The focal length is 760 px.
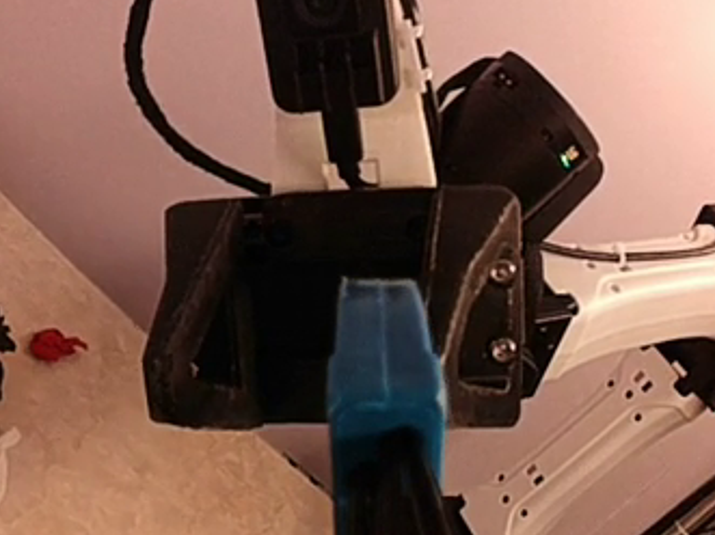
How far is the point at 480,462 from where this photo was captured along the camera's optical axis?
2.603ft

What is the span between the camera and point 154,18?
73.3 cm

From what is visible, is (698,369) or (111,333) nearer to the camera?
(698,369)

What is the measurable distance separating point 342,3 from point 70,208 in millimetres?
674

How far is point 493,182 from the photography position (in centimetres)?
29.0

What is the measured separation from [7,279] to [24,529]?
26.6 centimetres

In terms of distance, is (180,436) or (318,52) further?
(180,436)

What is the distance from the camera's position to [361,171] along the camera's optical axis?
0.743ft

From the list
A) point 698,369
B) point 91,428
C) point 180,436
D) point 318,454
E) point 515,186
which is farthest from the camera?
point 318,454

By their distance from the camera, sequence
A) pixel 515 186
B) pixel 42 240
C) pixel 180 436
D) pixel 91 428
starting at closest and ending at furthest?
pixel 515 186
pixel 91 428
pixel 180 436
pixel 42 240

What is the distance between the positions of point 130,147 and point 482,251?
25.32 inches

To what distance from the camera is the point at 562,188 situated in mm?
288

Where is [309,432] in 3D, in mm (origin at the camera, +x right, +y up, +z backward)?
(-49, -170, -777)

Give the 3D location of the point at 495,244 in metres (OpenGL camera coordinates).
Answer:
(0.036, 0.006, -0.198)

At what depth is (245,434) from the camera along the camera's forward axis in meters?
0.726

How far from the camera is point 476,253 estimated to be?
0.194 meters

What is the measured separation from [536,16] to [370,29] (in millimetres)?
548

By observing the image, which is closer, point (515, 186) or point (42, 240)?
point (515, 186)

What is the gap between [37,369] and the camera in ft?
1.895

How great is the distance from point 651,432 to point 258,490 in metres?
0.350

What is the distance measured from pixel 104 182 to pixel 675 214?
0.585 m

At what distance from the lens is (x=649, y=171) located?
702 millimetres

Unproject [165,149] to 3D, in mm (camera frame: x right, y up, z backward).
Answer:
(-197, 121, -761)
